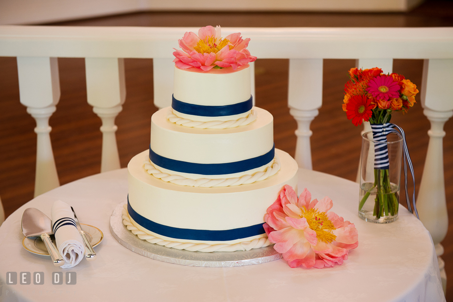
From this photo, how wide is the glass vase at (380, 179)?
1: 0.14 m
2: 0.08 m
3: 0.26 m
-> 2
Which of these is bigger in the real scene: the gold rimmed plate at (41, 246) or the flower bouquet at (379, 111)?
1: the gold rimmed plate
2: the flower bouquet
-> 2
Could you tell me the width of the three-tier wedding cake at (209, 155)?
1: 0.30 m
2: 0.65 m
-> 1
How long is the glass vase at (380, 179) physically?
1: 0.18 m
2: 0.29 m
3: 0.47 m
4: 0.11 m
-> 1
Estimate, in the real 3D scene, the distance from the navy and white striped ribbon on vase at (384, 156) to the glass vase at (380, 179).
1: 0.05 m
2: 0.02 m
-> 1
How far is the three-tier wedding cake at (209, 155) located from the gold rimmed plate at (41, 246)?
1: 0.52 m
2: 0.36 m
-> 2
